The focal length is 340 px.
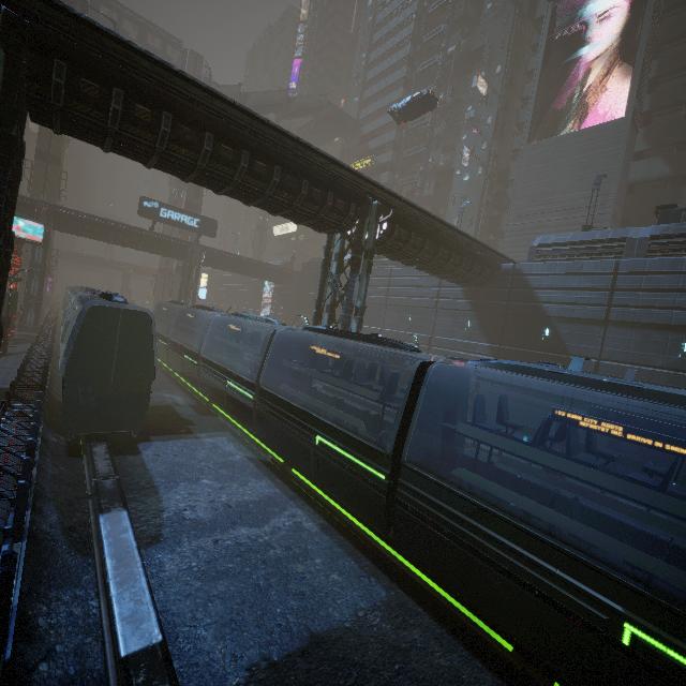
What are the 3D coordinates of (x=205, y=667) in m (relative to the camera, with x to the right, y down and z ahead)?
(-2.48, 5.83, 6.17)

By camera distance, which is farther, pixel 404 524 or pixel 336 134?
pixel 336 134

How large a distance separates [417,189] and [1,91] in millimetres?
46972

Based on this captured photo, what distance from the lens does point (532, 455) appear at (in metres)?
6.70

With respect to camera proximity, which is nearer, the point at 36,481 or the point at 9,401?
the point at 36,481

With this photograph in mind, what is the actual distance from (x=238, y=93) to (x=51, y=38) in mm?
42913

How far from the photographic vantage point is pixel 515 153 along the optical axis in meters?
40.5

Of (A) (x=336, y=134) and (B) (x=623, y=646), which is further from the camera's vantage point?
(A) (x=336, y=134)

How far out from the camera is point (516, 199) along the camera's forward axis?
36.3m

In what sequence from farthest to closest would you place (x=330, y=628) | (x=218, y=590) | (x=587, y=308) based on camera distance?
(x=587, y=308)
(x=218, y=590)
(x=330, y=628)

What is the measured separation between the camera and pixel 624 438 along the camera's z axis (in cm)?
563

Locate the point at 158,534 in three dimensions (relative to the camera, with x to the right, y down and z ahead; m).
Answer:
(-5.08, 5.26, 9.42)

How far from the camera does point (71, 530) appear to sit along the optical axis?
8.75 metres

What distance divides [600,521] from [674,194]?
35.0 metres

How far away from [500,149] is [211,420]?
149ft

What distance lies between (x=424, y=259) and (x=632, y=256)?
465 inches

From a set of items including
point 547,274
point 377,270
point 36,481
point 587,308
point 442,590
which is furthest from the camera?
point 377,270

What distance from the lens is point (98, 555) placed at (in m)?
8.05

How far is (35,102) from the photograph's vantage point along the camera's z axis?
382 inches

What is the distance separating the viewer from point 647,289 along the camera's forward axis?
18906 mm

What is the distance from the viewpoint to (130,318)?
1276 cm

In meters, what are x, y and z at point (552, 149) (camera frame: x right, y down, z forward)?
(20.77, -19.18, 34.00)

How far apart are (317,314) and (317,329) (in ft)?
17.9
